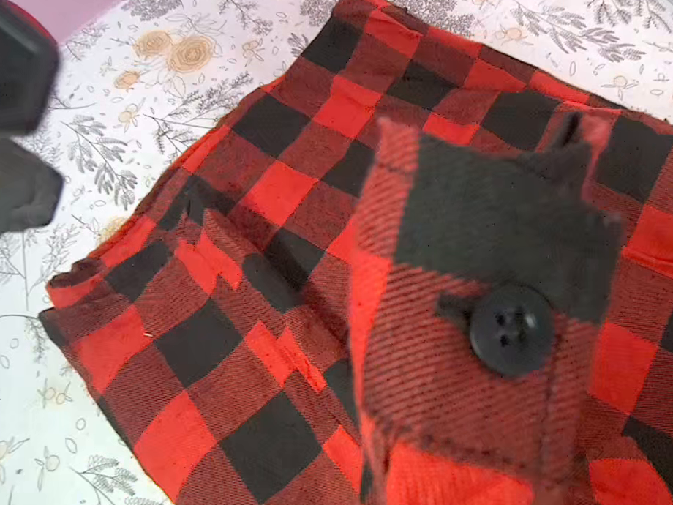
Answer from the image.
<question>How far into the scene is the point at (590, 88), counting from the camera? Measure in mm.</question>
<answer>324 mm</answer>
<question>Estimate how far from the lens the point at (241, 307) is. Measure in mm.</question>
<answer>312 mm</answer>
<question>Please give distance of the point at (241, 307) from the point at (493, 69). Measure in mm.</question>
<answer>220 mm</answer>
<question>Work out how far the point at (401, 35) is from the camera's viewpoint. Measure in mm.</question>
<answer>352 mm</answer>
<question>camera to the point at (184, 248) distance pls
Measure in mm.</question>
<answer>343 mm</answer>
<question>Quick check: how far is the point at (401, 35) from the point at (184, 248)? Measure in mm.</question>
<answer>202 mm</answer>
